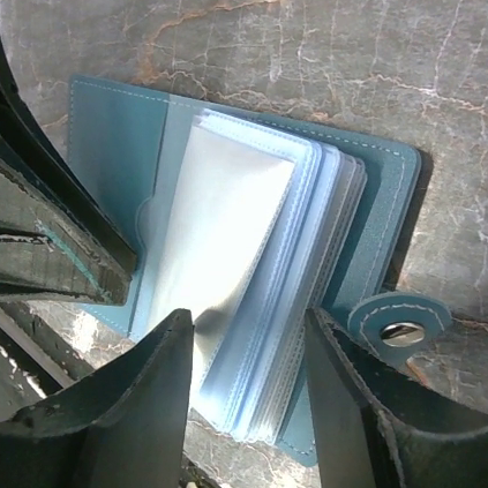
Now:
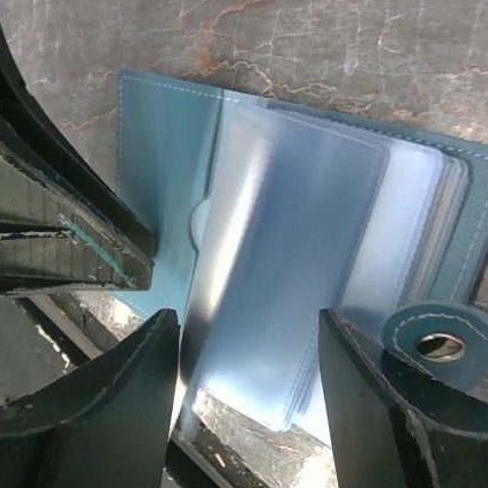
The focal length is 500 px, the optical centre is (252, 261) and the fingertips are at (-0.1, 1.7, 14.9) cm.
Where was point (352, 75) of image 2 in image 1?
[276, 82]
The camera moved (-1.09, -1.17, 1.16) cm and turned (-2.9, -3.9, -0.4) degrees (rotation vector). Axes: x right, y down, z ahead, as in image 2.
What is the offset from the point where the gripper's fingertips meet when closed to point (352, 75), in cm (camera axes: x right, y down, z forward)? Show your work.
In image 1: (276, 82)
Lens distortion: small
With the camera's turn undone = (276, 82) rotated by (2.9, 3.9, 0.4) degrees = (312, 52)
Shift in x = 312 - 352 = -40 px
Pixels from centre = 312 - 252 = 60 px
Depth = (focal length * move right - pixels from centre * move ahead) / shift = (500 * (-1.09) - 60 * 1.16) / (-40) = (-545 - 69.6) / (-40) = -614.6 / (-40) = 15.4 cm
Right of the camera = (x - centre x) * depth / focal length = (352 - 252) * 15.4 / 500 = 3.1 cm
Down from the camera = (y - centre y) * depth / focal length = (75 - 261) * 15.4 / 500 = -5.7 cm
Offset = (right, down, depth) - fingertips = (3.1, -5.7, 15.4) - (-0.1, 1.7, 14.9) = (3.2, -7.4, 0.5) cm
Between the fingers? no
